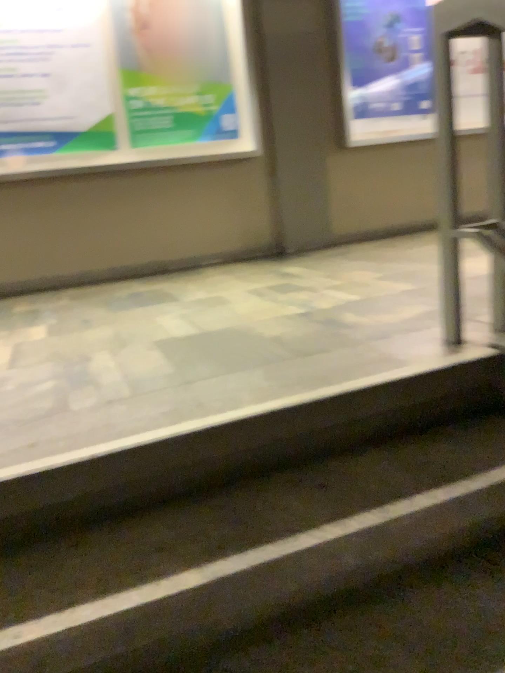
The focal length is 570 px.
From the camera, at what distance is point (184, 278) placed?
3.65m

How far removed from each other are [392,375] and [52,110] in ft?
11.0

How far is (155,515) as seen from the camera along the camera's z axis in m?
1.20

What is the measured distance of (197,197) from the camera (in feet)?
14.1

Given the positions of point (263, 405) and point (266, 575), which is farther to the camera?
point (263, 405)

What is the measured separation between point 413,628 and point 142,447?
630 mm

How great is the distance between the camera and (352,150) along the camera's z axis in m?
4.53

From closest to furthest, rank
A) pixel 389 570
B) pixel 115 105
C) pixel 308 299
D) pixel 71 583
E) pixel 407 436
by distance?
pixel 71 583 → pixel 389 570 → pixel 407 436 → pixel 308 299 → pixel 115 105

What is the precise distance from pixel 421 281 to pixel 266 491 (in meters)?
1.64

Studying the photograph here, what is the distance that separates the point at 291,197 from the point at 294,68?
3.14ft

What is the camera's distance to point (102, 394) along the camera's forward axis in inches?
60.1

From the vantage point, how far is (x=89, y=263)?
4.11 metres

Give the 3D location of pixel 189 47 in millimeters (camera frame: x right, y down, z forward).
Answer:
(-443, -2015, 4039)

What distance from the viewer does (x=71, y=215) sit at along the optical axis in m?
4.02

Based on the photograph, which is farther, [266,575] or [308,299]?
[308,299]

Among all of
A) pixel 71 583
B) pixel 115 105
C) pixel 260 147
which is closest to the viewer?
pixel 71 583

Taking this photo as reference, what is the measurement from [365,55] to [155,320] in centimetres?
327

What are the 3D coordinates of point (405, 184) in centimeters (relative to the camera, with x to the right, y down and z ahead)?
(129, -122, 475)

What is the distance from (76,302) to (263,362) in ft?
6.14

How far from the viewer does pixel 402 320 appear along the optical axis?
1.93 meters

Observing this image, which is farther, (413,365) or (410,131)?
(410,131)

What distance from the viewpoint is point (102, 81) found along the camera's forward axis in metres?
3.89

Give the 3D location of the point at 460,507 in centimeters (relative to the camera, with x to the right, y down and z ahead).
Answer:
(42, 36, 113)
